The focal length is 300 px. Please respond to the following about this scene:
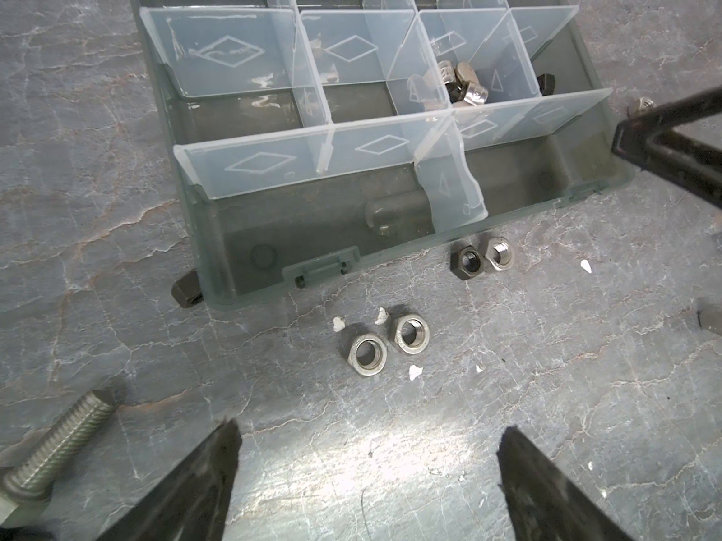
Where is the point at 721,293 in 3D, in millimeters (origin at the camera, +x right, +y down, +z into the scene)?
(363, 21, 294)

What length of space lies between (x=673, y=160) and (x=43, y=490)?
1.048ft

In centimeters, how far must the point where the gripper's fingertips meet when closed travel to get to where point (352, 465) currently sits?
10.7

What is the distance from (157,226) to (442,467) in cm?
22.4

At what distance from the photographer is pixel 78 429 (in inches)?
5.64

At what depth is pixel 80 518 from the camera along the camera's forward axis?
0.490 ft

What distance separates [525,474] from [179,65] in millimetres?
229

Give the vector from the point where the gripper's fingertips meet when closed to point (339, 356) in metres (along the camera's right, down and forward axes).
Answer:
(-0.015, 0.001, 0.097)

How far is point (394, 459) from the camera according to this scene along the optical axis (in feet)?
0.622

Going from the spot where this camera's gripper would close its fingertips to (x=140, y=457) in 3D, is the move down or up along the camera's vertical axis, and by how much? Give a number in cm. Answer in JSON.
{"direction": "down", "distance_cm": 4.0}

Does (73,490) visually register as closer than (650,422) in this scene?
Yes

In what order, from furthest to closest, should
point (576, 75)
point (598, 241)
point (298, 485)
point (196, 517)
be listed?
point (598, 241)
point (576, 75)
point (298, 485)
point (196, 517)

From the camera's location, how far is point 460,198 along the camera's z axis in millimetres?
185

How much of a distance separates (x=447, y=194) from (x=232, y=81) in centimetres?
15.0

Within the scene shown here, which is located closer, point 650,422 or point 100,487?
point 100,487

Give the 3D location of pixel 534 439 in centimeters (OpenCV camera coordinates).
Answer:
(12.6, 11.4, 21.6)

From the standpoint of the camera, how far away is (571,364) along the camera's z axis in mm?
235

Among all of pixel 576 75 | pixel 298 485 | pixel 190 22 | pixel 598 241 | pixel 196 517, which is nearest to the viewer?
pixel 196 517

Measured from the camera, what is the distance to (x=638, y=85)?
31.6 cm

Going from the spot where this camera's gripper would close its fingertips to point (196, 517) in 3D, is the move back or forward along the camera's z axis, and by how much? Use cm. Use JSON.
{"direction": "back", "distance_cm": 1.7}

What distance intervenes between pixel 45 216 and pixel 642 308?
0.435 m

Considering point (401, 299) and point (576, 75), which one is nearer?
point (401, 299)

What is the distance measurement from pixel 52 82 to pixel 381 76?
0.201 metres

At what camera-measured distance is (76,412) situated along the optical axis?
0.472 feet

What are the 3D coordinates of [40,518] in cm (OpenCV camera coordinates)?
(-14.9, 10.8, 14.6)

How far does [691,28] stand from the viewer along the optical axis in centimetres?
36.4

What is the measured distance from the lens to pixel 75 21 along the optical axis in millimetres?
185
